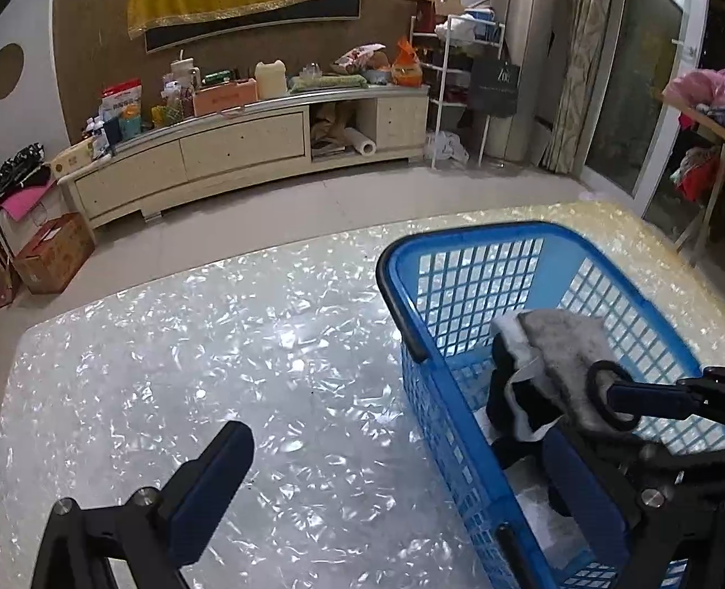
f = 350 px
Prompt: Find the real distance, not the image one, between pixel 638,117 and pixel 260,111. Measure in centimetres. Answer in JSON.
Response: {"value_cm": 199.0}

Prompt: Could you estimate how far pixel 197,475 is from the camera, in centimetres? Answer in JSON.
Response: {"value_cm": 7.3}

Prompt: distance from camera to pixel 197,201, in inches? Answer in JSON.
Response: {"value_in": 57.5}

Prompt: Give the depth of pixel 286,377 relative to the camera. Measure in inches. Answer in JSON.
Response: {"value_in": 11.9}

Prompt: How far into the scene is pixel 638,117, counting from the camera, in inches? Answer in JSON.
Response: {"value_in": 50.7}

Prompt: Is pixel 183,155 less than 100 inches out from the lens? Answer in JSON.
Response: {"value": true}

